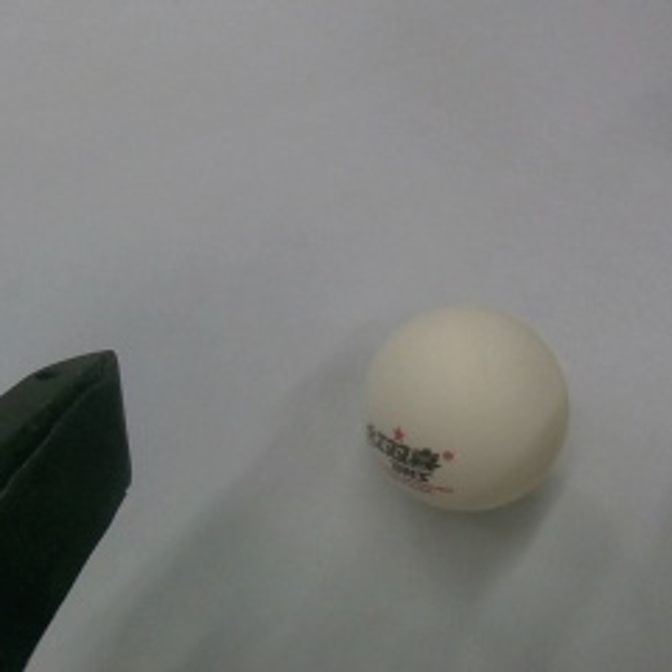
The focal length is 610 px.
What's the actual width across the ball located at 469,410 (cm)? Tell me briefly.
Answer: The width across the ball located at 469,410 works out to 3.7 cm.
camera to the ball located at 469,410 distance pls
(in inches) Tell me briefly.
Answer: The z-distance from the camera to the ball located at 469,410 is 4.1 in.
